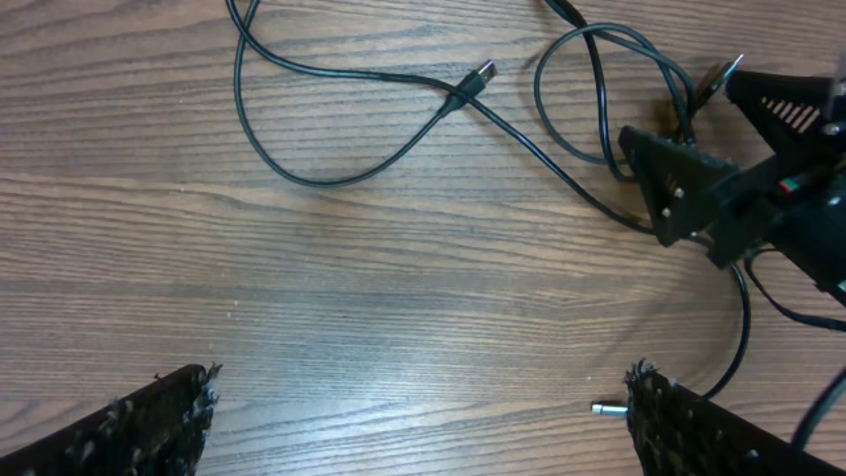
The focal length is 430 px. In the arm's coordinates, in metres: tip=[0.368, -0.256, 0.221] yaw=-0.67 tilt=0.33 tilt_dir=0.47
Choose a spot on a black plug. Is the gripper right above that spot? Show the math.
Black plug: at (471, 86)
Going straight down, the gripper lands at: (379, 236)
Error right in the picture ≈ 0.064 m
Error up in the picture ≈ 0.107 m
Picture right, in the arm's axes = (cos(yaw), sin(yaw)) = (cos(-0.67), sin(-0.67)) = (0.784, -0.621)
Picture up, in the arm's axes = (-sin(yaw), cos(yaw)) = (0.621, 0.784)
Move = error right × picture right + error up × picture up = 0.064 × (0.784, -0.621) + 0.107 × (0.621, 0.784) = (0.117, 0.044) m
New position = tip + move = (0.368, -0.256) + (0.117, 0.044) = (0.485, -0.212) m
Length of the move = √(0.117² + 0.044²) = 0.125 m
Lined up (within 0.02 m)? 0.125 ≥ 0.02, so no
